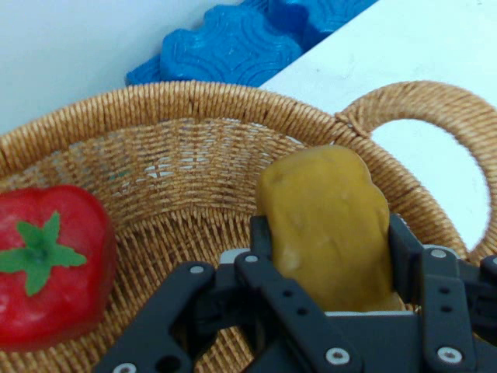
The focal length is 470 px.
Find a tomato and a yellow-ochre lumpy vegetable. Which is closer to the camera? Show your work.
Tomato: pixel (57, 238), depth ≈ 21.3 cm
Yellow-ochre lumpy vegetable: pixel (324, 209), depth ≈ 17.4 cm
Comparison: 17.4 < 21.3
Closer to the camera: yellow-ochre lumpy vegetable
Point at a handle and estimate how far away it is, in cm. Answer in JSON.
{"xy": [449, 106], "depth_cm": 20.9}
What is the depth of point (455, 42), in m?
0.417
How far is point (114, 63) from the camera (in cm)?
46.7
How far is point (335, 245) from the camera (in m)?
0.168
